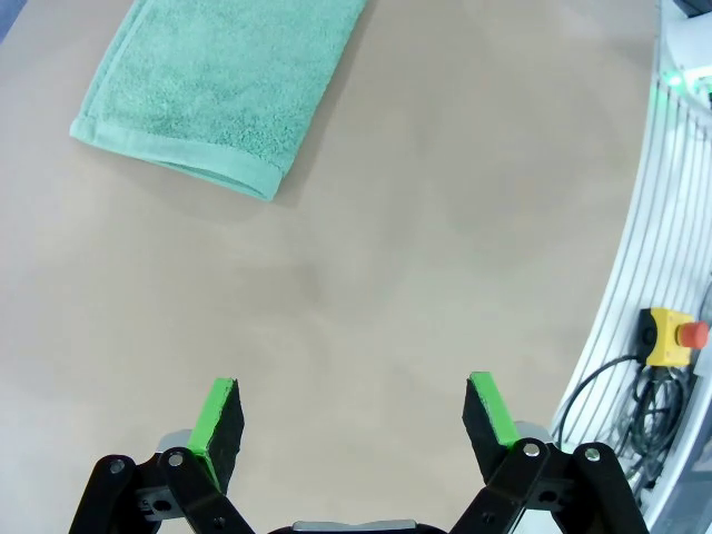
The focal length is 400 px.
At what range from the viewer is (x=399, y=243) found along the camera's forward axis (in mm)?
281

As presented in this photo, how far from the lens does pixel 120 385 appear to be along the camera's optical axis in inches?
10.08

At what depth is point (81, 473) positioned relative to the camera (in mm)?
253

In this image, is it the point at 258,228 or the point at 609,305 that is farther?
the point at 609,305

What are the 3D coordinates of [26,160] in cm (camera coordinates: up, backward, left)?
(8.8, -23.3, 25.9)

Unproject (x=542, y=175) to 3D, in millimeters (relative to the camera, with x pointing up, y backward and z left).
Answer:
(79, -295, -150)

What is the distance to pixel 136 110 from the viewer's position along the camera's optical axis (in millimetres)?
244

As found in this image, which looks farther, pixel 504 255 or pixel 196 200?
pixel 504 255

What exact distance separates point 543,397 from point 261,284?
247 millimetres

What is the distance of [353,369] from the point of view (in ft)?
0.922

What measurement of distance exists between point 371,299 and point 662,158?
0.540 m

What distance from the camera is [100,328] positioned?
0.826 ft

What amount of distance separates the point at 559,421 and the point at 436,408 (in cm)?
28.8

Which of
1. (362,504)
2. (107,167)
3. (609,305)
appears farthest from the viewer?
(609,305)

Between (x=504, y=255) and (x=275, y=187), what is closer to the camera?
(x=275, y=187)

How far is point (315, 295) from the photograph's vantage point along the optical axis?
0.274 meters

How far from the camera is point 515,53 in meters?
0.286

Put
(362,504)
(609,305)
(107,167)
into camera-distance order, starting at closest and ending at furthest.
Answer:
(107,167) < (362,504) < (609,305)

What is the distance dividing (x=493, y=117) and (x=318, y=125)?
135 millimetres

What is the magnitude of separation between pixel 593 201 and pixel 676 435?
20.07 inches

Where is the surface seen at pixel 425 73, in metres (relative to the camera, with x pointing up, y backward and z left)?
(0.150, -0.276, -0.053)

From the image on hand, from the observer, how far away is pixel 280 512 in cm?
28.0

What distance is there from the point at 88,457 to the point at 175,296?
0.163 meters
